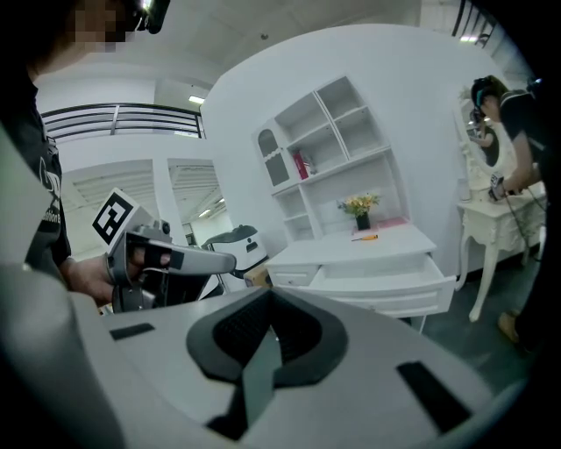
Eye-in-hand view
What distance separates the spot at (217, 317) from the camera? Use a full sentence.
Looking through the camera, the spot at (217, 317) is about 61 mm away.
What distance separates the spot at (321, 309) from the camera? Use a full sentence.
Looking through the camera, the spot at (321, 309) is about 71 mm away.
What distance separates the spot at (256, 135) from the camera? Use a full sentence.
Looking through the camera, the spot at (256, 135) is about 1142 mm away.
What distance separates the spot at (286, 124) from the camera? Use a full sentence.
Looking through the camera, the spot at (286, 124) is about 1126 mm away.
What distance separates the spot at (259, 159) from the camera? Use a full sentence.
Looking through the camera, the spot at (259, 159) is about 1200 mm away.
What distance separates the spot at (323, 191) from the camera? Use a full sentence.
Looking through the camera, the spot at (323, 191) is about 1179 mm away.
